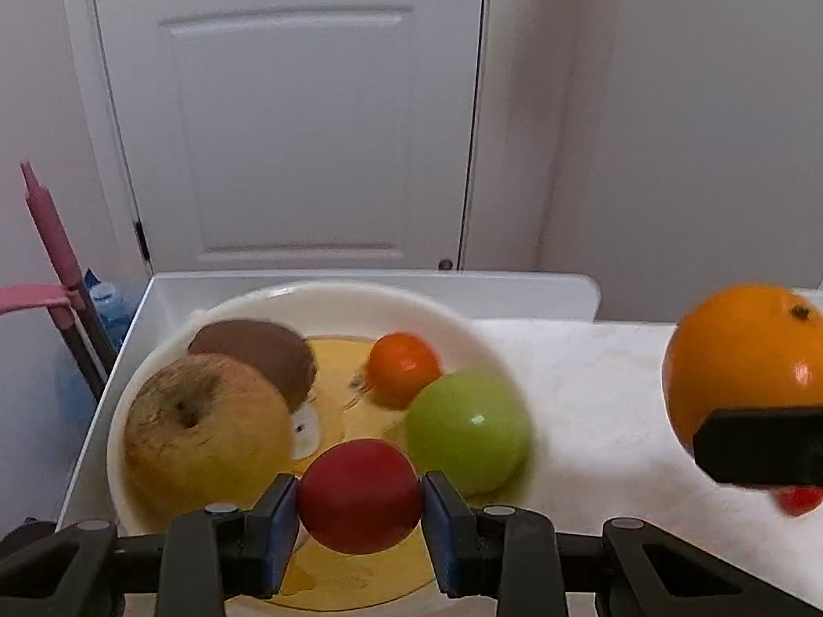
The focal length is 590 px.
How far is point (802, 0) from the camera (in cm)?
36.7
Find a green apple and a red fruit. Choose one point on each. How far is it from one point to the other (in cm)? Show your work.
Green apple: at (468, 425), depth: about 24.0 cm
Red fruit: at (359, 499), depth: about 13.9 cm
Difference in the image plane: about 4.5 cm
Depth difference = 24.0 - 13.9 = 10.1 cm
Distance = sqrt(difference in the image plane^2 + depth difference^2) = sqrt(4.5^2 + 10.1^2) = 11.1 cm
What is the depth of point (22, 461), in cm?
89.0
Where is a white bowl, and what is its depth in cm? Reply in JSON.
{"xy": [315, 309], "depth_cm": 33.3}
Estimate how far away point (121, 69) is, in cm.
102.9
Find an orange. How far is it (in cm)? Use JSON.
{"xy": [754, 344], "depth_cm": 11.8}
